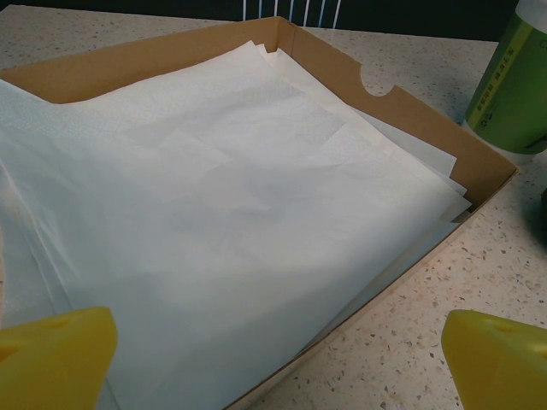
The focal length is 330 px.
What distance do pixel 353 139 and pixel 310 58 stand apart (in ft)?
0.277

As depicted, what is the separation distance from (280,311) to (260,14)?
371 millimetres

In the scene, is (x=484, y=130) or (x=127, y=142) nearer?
(x=127, y=142)

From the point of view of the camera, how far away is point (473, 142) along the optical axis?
0.610 feet

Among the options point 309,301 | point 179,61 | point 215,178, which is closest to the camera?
point 309,301

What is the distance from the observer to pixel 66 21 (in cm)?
35.8

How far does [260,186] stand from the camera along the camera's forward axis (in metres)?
0.191

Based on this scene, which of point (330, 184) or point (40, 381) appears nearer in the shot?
point (40, 381)

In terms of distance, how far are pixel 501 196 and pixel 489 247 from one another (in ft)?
0.178

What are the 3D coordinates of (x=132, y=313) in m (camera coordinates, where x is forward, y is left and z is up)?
(0.124, 0.053, -0.041)

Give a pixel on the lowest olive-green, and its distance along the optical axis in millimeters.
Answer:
[508, 85], 226 millimeters

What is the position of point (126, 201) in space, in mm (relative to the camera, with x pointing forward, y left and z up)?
(168, 74, 2)

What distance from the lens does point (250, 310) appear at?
0.142m

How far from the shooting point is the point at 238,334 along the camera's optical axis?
134 mm

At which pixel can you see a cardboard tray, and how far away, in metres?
[427, 120], 0.204 metres

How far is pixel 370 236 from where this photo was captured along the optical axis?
177 millimetres

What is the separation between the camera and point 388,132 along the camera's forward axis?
0.229 meters

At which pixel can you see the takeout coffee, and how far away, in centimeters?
(544, 205), 20.9 centimeters

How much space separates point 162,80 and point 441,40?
1.189 ft

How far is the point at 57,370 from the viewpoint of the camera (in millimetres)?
71
